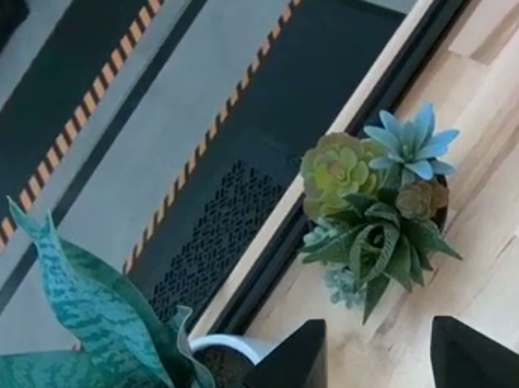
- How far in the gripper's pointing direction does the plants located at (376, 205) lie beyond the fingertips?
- ~18.1 cm
